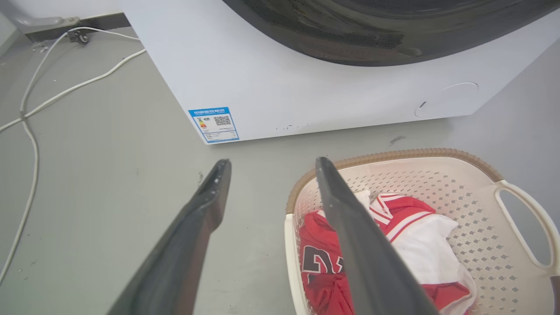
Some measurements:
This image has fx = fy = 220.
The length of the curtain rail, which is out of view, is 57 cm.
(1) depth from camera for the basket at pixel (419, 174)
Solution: 13.4 inches
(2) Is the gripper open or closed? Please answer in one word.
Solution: Open
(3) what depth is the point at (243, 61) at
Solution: 11.5 inches
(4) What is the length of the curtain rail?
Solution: The curtain rail is 57 cm long.
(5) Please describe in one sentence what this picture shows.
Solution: Two dark gripper fingers extend over a grey floor, with a light-coloured basket holding red and white fabric in front of a white appliance that has a dark round door.
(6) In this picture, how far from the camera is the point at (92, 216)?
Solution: 17.3 inches
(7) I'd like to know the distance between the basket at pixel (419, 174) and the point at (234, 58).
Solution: 13.1 inches
